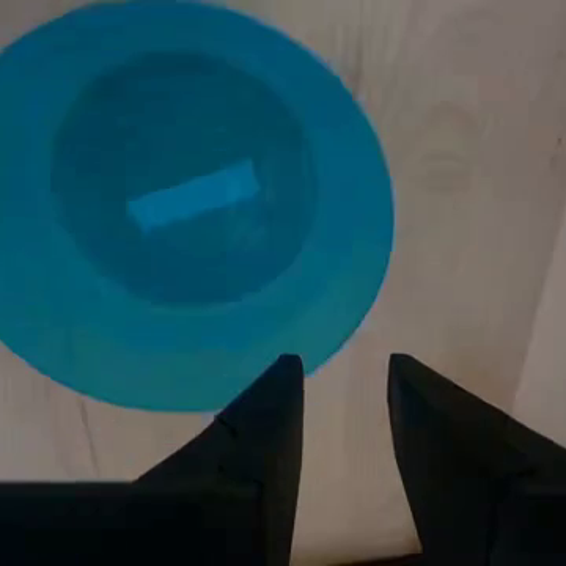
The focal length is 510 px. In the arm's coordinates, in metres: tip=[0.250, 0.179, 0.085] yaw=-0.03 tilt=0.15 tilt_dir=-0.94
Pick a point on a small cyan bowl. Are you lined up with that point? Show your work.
Small cyan bowl: pixel (164, 198)
Going straight down, the gripper lands at: (312, 237)
Gap right in the image ≈ -0.050 m
Gap up in the image ≈ 0.015 m
Image right, in the arm's axes = (cos(yaw), sin(yaw)) = (cos(-0.03), sin(-0.03)) = (1.000, -0.030)
Image up, in the arm's axes = (-sin(yaw), cos(yaw)) = (0.030, 1.000)
Move = gap right × image right + gap up × image up = -0.050 × (1.000, -0.030) + 0.015 × (0.030, 1.000) = (-0.050, 0.017) m
Goal = tip + move = (0.250, 0.179) + (-0.050, 0.017) = (0.200, 0.196) m
Length of the move = √((-0.050)² + 0.017²) = 0.053 m
Lined up (within 0.02 m)? 0.053 ≥ 0.02, so no
